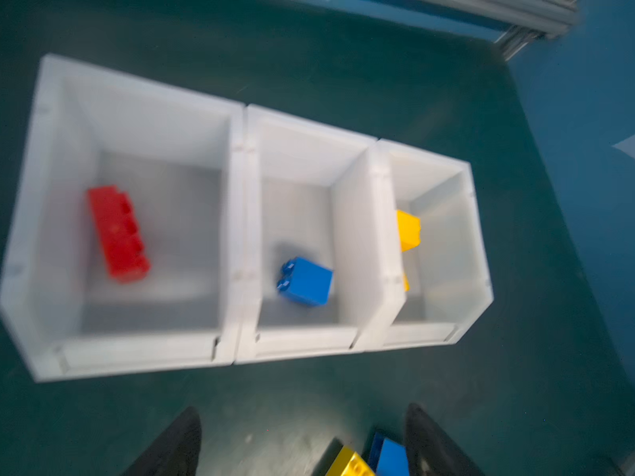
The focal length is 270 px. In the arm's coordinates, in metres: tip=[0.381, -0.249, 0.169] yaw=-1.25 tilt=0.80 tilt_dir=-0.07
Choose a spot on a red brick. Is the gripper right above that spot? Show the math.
Red brick: at (117, 235)
Spot straight below the gripper: (246, 358)
Offset right in the image ~ -0.097 m
Offset up in the image ~ 0.082 m
Image right, in the arm's axes = (cos(yaw), sin(yaw)) = (cos(-1.25), sin(-1.25)) = (0.315, -0.949)
Image up, in the arm's axes = (-sin(yaw), cos(yaw)) = (0.949, 0.315)
Move = offset right * image right + offset up * image up = -0.097 * (0.315, -0.949) + 0.082 * (0.949, 0.315) = (0.047, 0.118) m
Target = tip + move = (0.381, -0.249) + (0.047, 0.118) = (0.428, -0.131) m
Distance to move = sqrt(0.047**2 + 0.118**2) = 0.127 m
Lined up (within 0.02 m)? 0.127 >= 0.02, so no
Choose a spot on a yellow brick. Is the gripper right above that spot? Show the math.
Yellow brick: at (407, 231)
Spot straight below the gripper: (246, 358)
Offset right in the image ~ 0.170 m
Offset up in the image ~ 0.115 m
Image right, in the arm's axes = (cos(yaw), sin(yaw)) = (cos(-1.25), sin(-1.25)) = (0.315, -0.949)
Image up, in the arm's axes = (-sin(yaw), cos(yaw)) = (0.949, 0.315)
Move = offset right * image right + offset up * image up = 0.170 * (0.315, -0.949) + 0.115 * (0.949, 0.315) = (0.163, -0.125) m
Target = tip + move = (0.381, -0.249) + (0.163, -0.125) = (0.544, -0.374) m
Distance to move = sqrt(0.163**2 + (-0.125)**2) = 0.205 m
Lined up (within 0.02 m)? 0.205 >= 0.02, so no
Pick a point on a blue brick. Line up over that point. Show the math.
Blue brick: at (304, 282)
Spot straight below the gripper: (246, 358)
Offset right in the image ~ 0.047 m
Offset up in the image ~ 0.057 m
Image right, in the arm's axes = (cos(yaw), sin(yaw)) = (cos(-1.25), sin(-1.25)) = (0.315, -0.949)
Image up, in the arm's axes = (-sin(yaw), cos(yaw)) = (0.949, 0.315)
Move = offset right * image right + offset up * image up = 0.047 * (0.315, -0.949) + 0.057 * (0.949, 0.315) = (0.069, -0.027) m
Target = tip + move = (0.381, -0.249) + (0.069, -0.027) = (0.450, -0.276) m
Distance to move = sqrt(0.069**2 + (-0.027)**2) = 0.074 m
Lined up to begin with (within 0.02 m)? 0.074 >= 0.02, so no
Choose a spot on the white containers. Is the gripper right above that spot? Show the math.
White containers: at (239, 231)
Spot straight below the gripper: (246, 358)
Offset right in the image ~ -0.017 m
Offset up in the image ~ 0.080 m
Image right, in the arm's axes = (cos(yaw), sin(yaw)) = (cos(-1.25), sin(-1.25)) = (0.315, -0.949)
Image up, in the arm's axes = (-sin(yaw), cos(yaw)) = (0.949, 0.315)
Move = offset right * image right + offset up * image up = -0.017 * (0.315, -0.949) + 0.080 * (0.949, 0.315) = (0.071, 0.041) m
Target = tip + move = (0.381, -0.249) + (0.071, 0.041) = (0.452, -0.208) m
Distance to move = sqrt(0.071**2 + 0.041**2) = 0.082 m
Lined up (within 0.02 m)? 0.082 >= 0.02, so no
